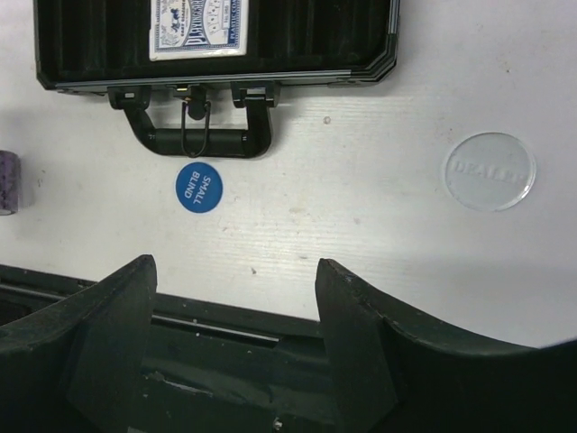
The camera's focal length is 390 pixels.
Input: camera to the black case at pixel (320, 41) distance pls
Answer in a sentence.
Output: From the viewpoint of this photo, the black case at pixel (320, 41) is 0.297 m away.
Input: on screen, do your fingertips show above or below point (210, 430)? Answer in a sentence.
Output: The fingertips appear above point (210, 430) in the photo.
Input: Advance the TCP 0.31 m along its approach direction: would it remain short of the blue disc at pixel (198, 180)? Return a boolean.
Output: False
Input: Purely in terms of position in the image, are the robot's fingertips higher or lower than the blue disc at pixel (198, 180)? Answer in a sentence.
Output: The robot's fingertips are lower in the image.
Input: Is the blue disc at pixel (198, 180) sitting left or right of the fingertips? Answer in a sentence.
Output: From the hand's current position, the blue disc at pixel (198, 180) is to the left.
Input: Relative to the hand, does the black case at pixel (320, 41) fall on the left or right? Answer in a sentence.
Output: Relative to the end effector, the black case at pixel (320, 41) falls on the right.
